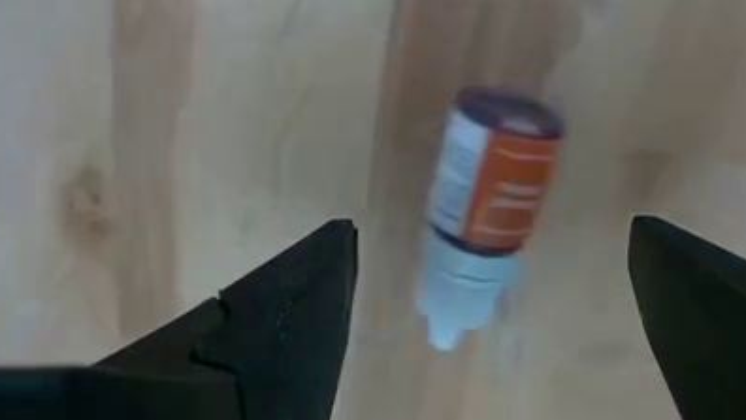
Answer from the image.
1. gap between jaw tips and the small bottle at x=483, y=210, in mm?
14 mm
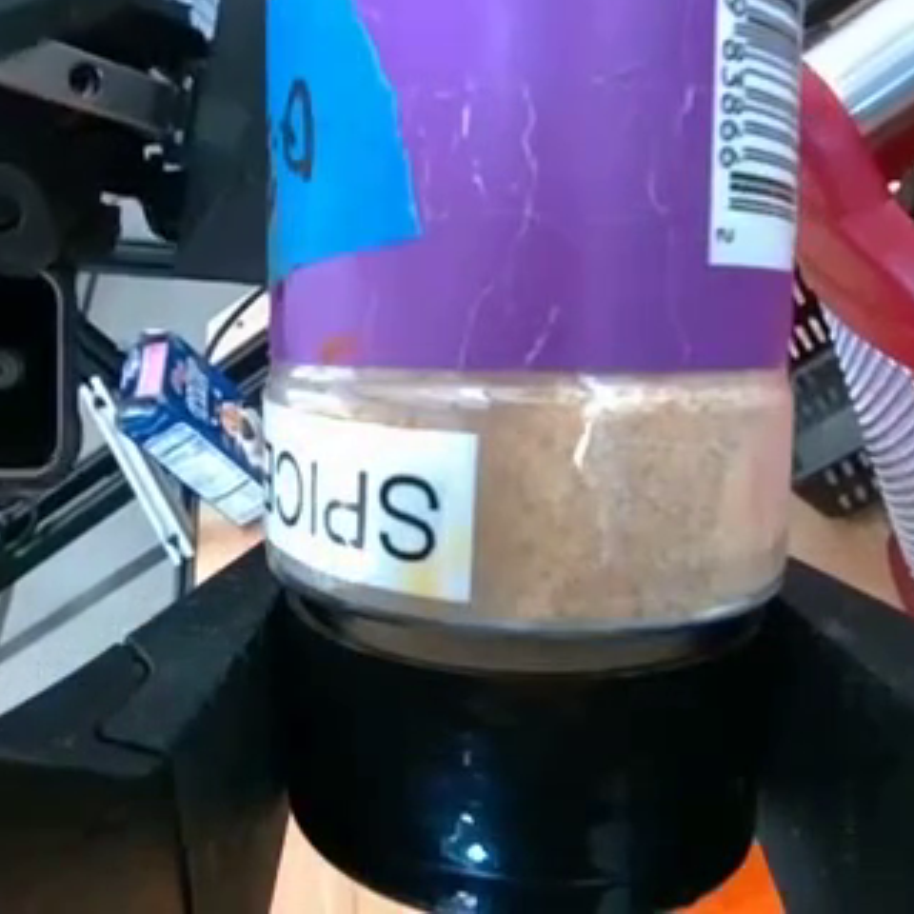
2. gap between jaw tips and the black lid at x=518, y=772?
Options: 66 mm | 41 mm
41 mm
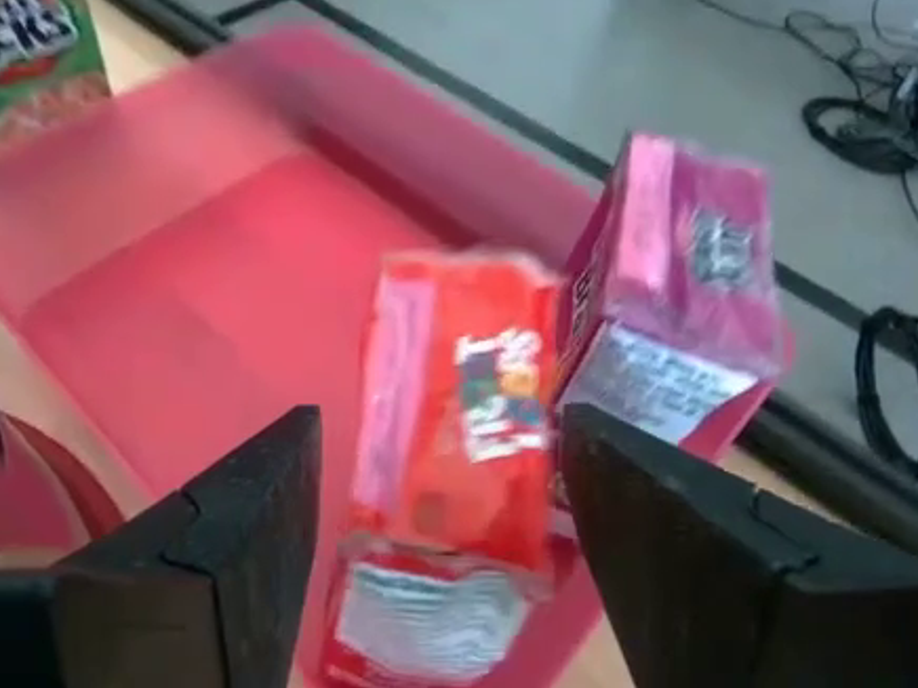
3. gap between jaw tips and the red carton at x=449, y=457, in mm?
16 mm
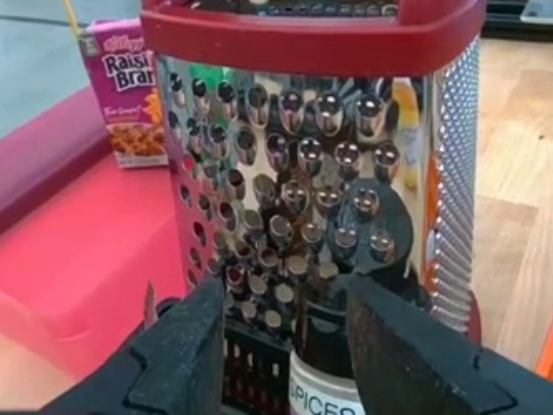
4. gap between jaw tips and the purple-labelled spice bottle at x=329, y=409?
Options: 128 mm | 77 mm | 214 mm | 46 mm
77 mm
